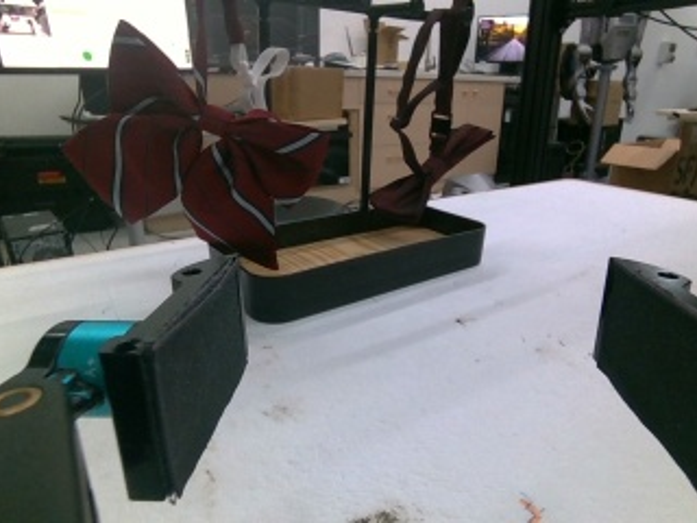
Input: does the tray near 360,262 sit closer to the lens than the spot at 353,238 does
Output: Yes.
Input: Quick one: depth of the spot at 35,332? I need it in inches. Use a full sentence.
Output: The depth of the spot at 35,332 is 11.0 inches.
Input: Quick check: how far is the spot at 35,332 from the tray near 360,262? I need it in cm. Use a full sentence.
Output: The direct distance between the spot at 35,332 and the tray near 360,262 works out to 19.1 centimetres.
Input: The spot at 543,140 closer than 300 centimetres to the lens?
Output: Yes.
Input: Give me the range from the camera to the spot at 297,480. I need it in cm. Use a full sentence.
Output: From the viewpoint of this photo, the spot at 297,480 is 17.3 centimetres away.
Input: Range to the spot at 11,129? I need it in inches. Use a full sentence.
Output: Seen from the camera, the spot at 11,129 lies at a depth of 100.8 inches.
